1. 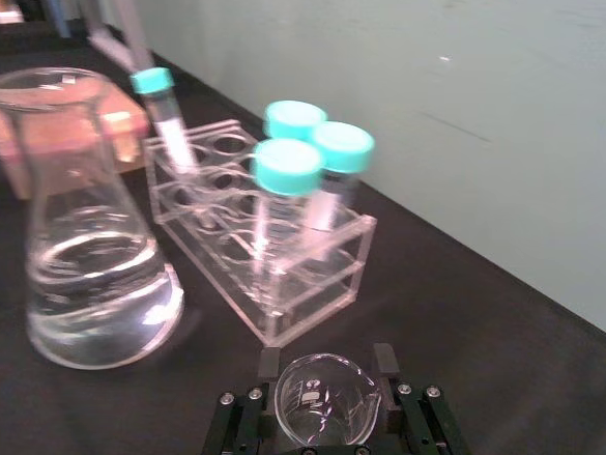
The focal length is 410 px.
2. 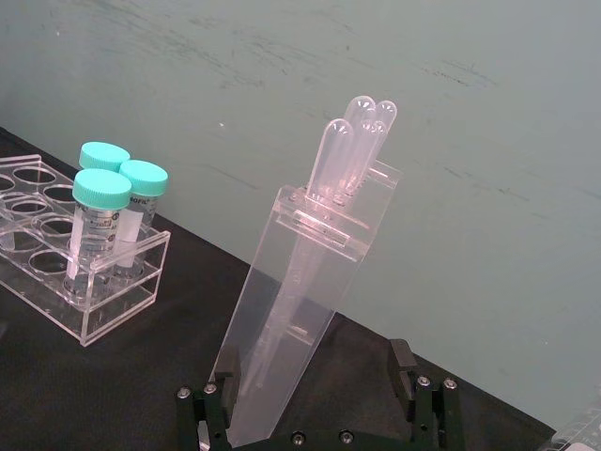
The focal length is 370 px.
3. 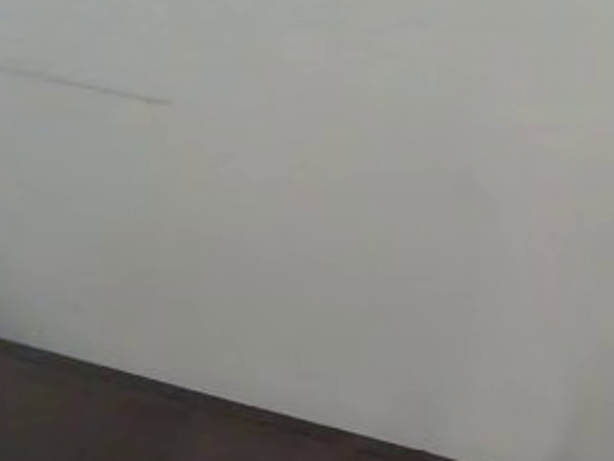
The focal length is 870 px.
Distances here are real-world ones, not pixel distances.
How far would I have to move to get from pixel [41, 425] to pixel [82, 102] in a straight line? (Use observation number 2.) Approx. 732 mm.
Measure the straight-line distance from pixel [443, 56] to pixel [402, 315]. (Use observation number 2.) Approx. 443 mm.
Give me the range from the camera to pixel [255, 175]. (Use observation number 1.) Approx. 204 mm.
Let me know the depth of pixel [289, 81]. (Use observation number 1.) Approx. 819 mm.
